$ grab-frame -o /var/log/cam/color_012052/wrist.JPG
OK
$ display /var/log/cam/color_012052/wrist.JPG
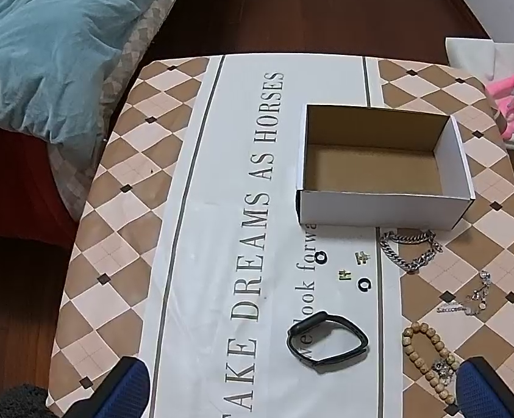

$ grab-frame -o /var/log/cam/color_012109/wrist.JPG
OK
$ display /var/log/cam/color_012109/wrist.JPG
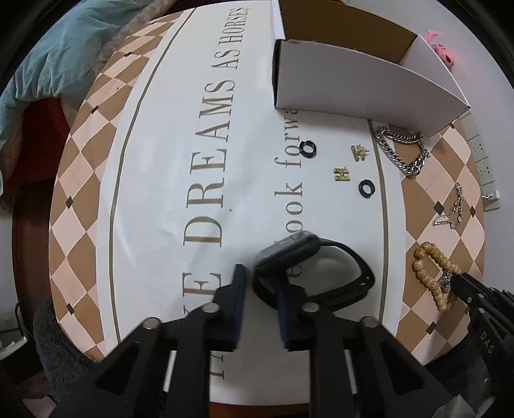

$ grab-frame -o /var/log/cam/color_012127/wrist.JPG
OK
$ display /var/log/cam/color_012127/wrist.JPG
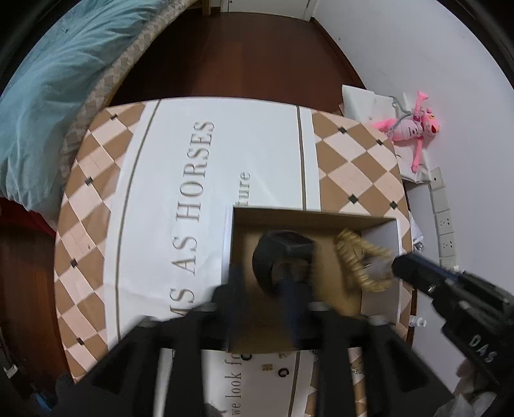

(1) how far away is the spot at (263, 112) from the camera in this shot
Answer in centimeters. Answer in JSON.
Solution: {"estimate_cm": 26.8}
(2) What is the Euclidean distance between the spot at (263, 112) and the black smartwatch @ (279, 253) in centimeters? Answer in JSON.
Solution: {"estimate_cm": 21.4}
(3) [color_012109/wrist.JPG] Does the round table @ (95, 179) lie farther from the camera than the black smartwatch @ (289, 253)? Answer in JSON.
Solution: {"estimate": true}
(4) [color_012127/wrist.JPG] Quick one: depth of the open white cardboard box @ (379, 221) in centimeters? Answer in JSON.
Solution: {"estimate_cm": 19.1}
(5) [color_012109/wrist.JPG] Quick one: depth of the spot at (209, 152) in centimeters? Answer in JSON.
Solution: {"estimate_cm": 14.2}
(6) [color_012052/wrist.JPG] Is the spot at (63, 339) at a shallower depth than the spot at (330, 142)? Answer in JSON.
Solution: {"estimate": true}
